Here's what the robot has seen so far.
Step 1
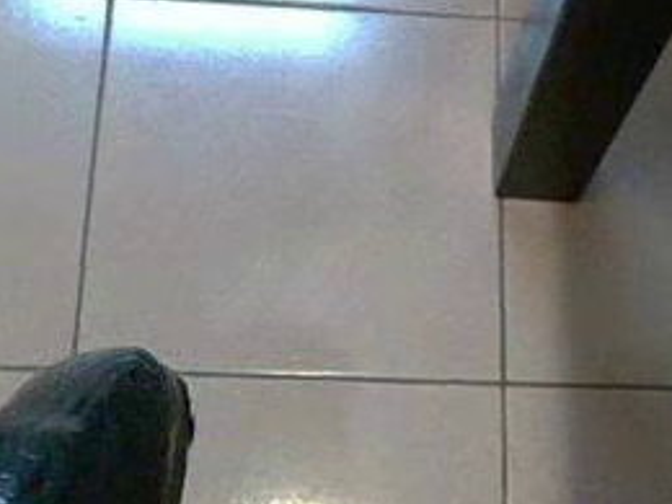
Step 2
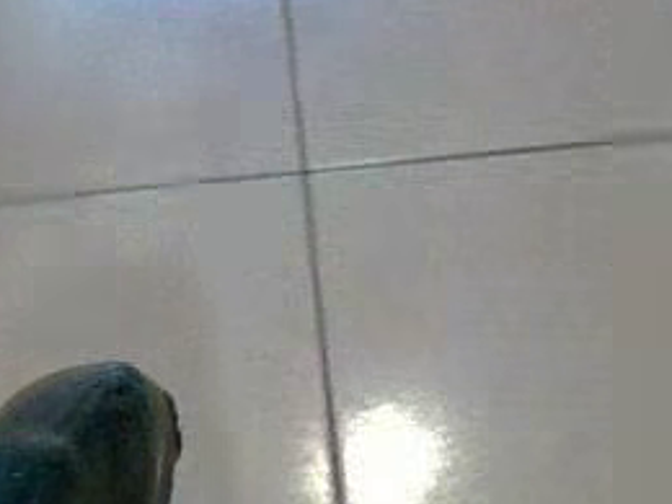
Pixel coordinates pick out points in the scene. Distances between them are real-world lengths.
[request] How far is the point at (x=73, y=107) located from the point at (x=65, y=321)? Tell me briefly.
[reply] Looks like 15 cm.
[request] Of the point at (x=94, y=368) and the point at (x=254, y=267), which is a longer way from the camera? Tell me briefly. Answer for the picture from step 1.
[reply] the point at (x=254, y=267)
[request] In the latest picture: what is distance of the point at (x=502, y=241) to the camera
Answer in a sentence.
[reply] The point at (x=502, y=241) sits about 70 cm away.
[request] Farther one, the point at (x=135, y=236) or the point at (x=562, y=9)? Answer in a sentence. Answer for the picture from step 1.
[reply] That would be the point at (x=135, y=236).
